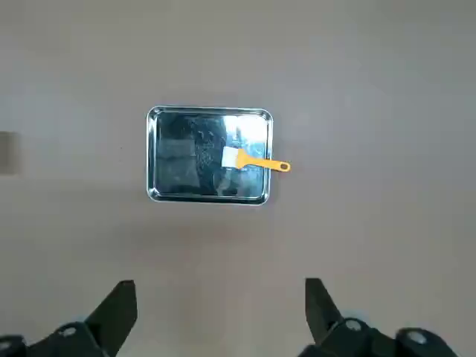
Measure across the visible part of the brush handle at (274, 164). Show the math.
Actual size ≈ 9.2 cm
Edges: (247, 161), (290, 167)
Size in the image = √((290 − 247)² + (167 − 161)²) = 43 px
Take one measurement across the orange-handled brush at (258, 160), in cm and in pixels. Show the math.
Actual size ≈ 14.6 cm
Edges: (222, 156), (290, 165)
Size in the image = √((290 − 222)² + (165 − 156)²) = 69 px
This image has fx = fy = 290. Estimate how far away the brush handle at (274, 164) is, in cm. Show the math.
Depth = focal length × actual size / size in the image = 290 × 9.2 / 43 = 62.0 cm
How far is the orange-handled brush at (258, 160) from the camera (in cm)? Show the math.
Depth = focal length × actual size / size in the image = 290 × 14.6 / 69 = 61.4 cm
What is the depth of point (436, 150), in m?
0.614
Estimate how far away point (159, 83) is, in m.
0.612
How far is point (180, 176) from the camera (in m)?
0.633
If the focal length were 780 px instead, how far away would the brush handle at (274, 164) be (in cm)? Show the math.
Depth = focal length × actual size / size in the image = 780 × 9.2 / 43 = 166.9 cm
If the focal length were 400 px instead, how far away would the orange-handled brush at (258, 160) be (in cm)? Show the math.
Depth = focal length × actual size / size in the image = 400 × 14.6 / 69 = 84.6 cm
